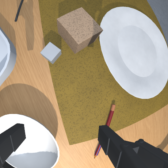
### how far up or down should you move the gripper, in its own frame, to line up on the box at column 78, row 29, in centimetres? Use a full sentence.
The vertical component of the box at column 78, row 29's offset from the gripper axis, in the wrist image, is 14.6 cm up.

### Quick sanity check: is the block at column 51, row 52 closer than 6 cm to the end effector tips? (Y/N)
N

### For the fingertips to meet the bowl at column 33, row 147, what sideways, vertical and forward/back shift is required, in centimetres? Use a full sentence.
The three-part move needed to put the fingertips on the bowl at column 33, row 147 is 7.5 cm left, 8.9 cm down and 9.3 cm forward.

